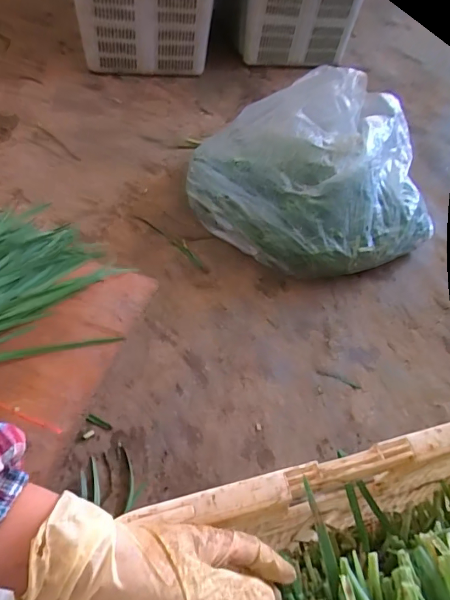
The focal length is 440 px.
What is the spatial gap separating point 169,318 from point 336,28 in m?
1.162

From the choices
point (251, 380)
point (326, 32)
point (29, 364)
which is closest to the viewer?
point (29, 364)

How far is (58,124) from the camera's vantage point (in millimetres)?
1176

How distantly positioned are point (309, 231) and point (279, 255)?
0.078m

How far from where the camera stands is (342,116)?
838 mm

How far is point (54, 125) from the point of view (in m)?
1.161

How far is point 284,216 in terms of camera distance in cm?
87.5

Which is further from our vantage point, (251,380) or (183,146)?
(183,146)

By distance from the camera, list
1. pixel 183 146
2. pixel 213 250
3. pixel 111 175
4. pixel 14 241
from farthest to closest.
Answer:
1. pixel 183 146
2. pixel 111 175
3. pixel 213 250
4. pixel 14 241

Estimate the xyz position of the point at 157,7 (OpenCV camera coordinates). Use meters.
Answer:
(-0.198, -0.857, 1.273)

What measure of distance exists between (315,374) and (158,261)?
15.89 inches

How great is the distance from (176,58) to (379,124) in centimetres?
74.5

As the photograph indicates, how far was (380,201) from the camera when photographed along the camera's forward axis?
34.62 inches

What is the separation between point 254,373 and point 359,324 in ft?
0.817

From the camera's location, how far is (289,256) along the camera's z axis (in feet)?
2.898

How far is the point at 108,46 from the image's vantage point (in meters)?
1.290

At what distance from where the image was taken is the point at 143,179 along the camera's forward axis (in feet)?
3.518

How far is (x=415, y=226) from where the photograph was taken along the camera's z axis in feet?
3.109

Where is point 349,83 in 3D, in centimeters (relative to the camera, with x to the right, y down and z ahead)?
(24.1, -42.0, 84.4)

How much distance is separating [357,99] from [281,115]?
15.3 cm

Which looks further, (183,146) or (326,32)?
(326,32)

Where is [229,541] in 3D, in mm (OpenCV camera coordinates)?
(3, 159, 286)

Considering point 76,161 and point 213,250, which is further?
point 76,161
